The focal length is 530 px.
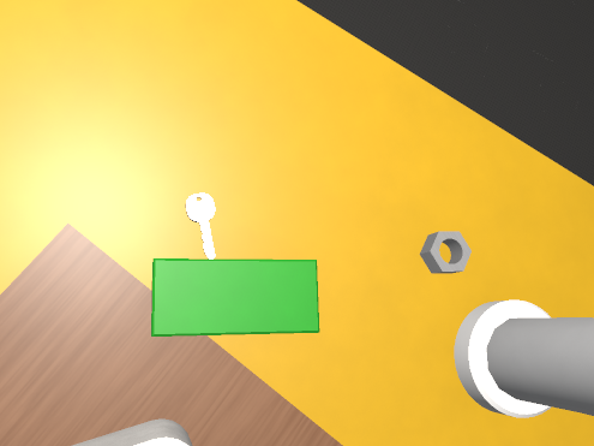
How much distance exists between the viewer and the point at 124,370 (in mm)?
358

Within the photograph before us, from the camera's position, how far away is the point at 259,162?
0.42 m

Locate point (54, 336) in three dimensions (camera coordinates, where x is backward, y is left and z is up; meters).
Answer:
(-0.350, 0.165, -0.077)

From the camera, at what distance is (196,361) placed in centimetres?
37.3

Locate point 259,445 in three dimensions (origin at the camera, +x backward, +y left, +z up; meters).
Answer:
(-0.374, 0.027, -0.158)

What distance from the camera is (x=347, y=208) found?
0.43 metres

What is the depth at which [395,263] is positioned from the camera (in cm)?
43.3

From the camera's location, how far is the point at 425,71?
4.773 ft

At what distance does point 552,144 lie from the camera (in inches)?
59.94

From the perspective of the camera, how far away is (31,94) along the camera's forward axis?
0.38 m

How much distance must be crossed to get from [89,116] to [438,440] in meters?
0.36

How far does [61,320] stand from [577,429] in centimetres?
41.6
